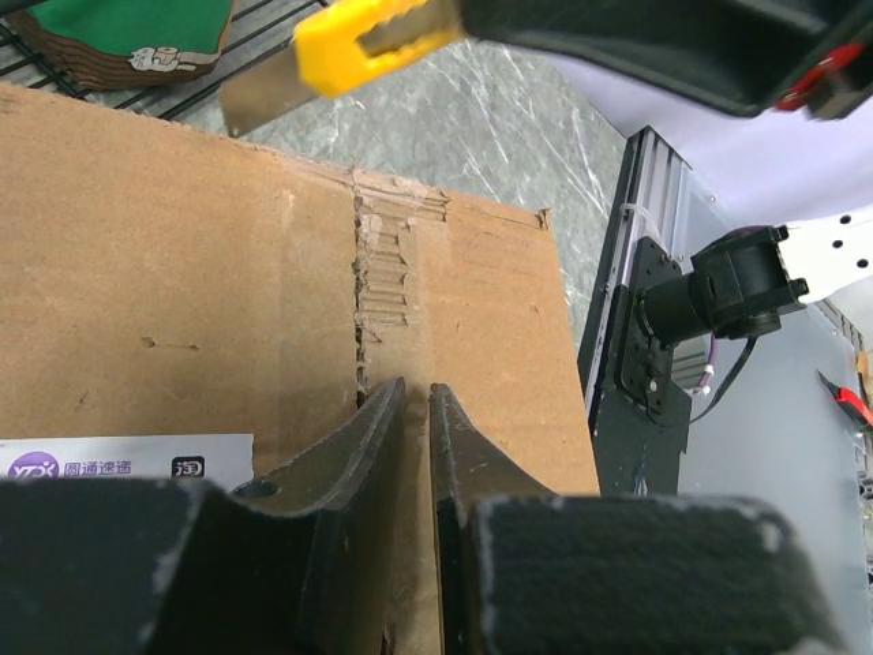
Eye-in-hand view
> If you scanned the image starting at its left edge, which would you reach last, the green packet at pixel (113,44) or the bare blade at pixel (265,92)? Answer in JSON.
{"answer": "the bare blade"}
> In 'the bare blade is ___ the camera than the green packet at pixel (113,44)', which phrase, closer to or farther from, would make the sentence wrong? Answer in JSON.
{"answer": "farther from"}
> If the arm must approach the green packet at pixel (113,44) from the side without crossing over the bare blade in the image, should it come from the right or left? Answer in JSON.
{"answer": "left"}
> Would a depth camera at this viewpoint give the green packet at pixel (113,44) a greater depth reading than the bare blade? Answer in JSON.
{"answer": "yes"}
